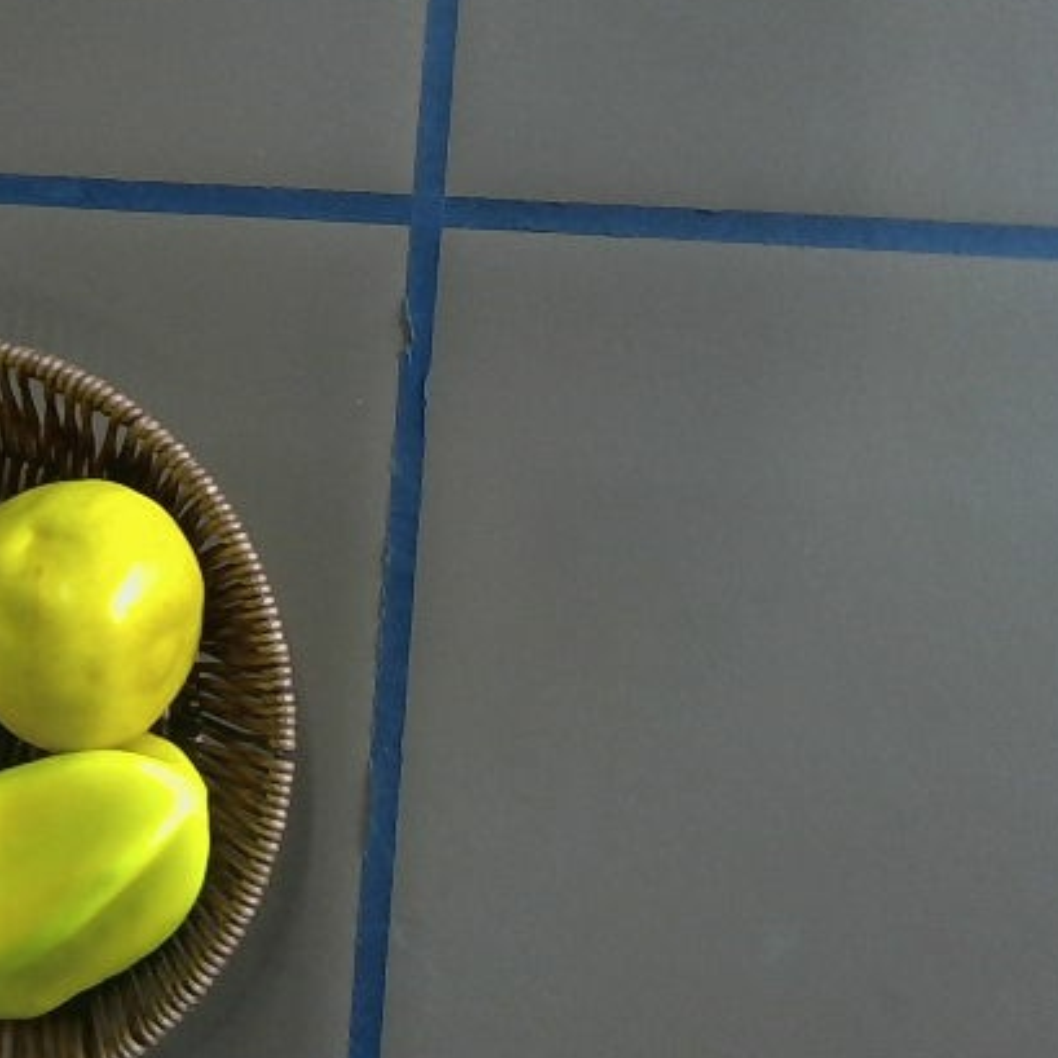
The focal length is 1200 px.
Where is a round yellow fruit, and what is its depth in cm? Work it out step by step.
Location: (71, 606)
Endpoints: (64, 481), (86, 749)
Apparent span = √((86 − 64)² + (749 − 481)²) = 269 px
Real span ≈ 7.3 cm
Depth = focal length × real span ÷ apparent span = 1200 × 7.3 ÷ 269 = 32.6 cm
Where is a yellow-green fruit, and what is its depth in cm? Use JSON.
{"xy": [71, 873], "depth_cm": 31.4}
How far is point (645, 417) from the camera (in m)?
0.374
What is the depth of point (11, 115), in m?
0.397
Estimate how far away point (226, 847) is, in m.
0.349
